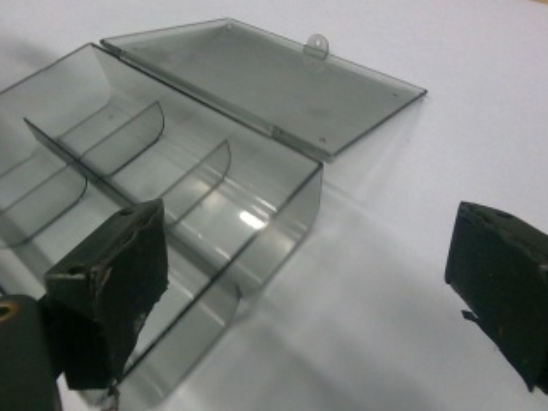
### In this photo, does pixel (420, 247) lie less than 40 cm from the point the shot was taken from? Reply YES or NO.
YES

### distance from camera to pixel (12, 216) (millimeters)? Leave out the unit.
206

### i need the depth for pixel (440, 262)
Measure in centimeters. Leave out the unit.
18.0

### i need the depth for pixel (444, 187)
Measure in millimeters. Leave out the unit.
207

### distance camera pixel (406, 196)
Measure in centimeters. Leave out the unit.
20.5

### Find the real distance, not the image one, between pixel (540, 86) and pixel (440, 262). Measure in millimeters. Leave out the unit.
163

